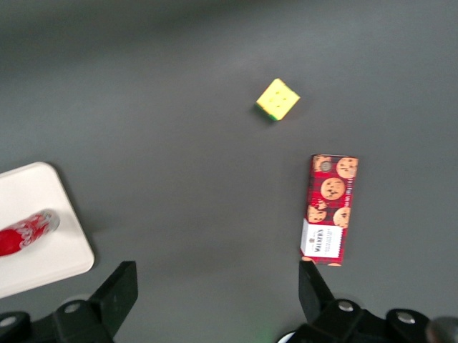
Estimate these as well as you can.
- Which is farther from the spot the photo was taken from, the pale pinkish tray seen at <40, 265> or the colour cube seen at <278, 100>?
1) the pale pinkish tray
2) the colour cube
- 1
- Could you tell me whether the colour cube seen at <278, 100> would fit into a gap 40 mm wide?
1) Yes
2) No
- 2
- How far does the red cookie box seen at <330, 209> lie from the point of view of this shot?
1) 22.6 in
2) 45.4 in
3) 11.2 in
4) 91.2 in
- 1
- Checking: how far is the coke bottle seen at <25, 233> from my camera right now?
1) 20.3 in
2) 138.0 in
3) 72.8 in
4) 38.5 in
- 1
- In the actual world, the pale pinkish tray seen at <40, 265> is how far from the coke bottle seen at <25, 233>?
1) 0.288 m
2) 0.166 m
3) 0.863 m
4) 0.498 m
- 2
